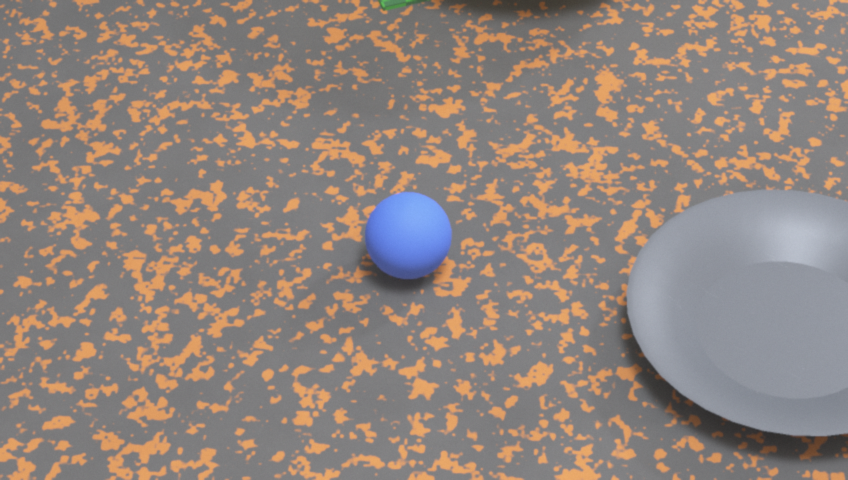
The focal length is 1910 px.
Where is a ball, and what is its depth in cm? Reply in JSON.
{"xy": [408, 235], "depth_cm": 85.6}
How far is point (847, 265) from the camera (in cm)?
87.6
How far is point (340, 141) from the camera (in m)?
0.95
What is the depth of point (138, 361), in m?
0.85
